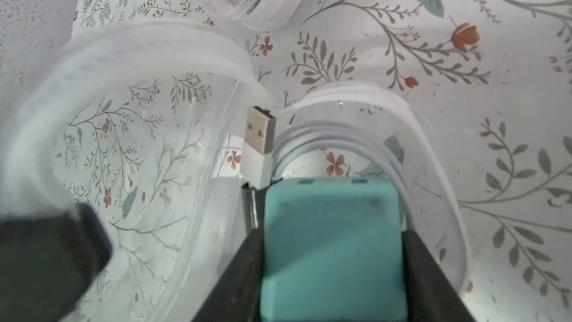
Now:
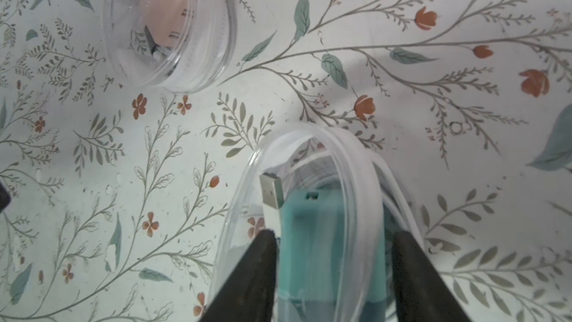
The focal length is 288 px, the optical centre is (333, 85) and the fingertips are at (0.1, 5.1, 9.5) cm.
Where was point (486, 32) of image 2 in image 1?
out of view
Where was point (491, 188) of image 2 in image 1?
out of view
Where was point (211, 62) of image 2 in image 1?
[292, 2]
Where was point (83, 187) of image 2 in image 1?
[177, 123]
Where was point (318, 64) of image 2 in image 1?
out of view
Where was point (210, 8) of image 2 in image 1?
out of view
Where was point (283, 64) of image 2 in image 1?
out of view
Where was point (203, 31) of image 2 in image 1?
out of view
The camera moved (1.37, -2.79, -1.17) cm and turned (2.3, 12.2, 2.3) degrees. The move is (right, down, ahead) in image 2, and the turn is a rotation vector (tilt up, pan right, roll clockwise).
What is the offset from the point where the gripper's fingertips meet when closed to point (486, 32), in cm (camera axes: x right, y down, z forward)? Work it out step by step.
Same point in image 1: out of view, so can't triangulate
Depth by eye ≈ 14.0 cm
Right of the camera ≈ 7.4 cm
Down from the camera ≈ -2.4 cm
From the fingertips = (right, down, depth) − fingertips = (7.4, -2.4, 14.0) − (0.1, 5.1, 9.5) = (7.3, -7.5, 4.5) cm
Is that point where the fingertips would close? no
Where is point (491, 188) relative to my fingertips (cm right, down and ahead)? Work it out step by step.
Same point in image 1: out of view, so can't triangulate
Depth by eye ≈ 12.7 cm
Right of the camera ≈ 7.0 cm
Down from the camera ≈ 4.2 cm
From the fingertips = (right, down, depth) − fingertips = (7.0, 4.2, 12.7) − (0.1, 5.1, 9.5) = (6.9, -0.9, 3.2) cm
Is that point where the fingertips would close? no
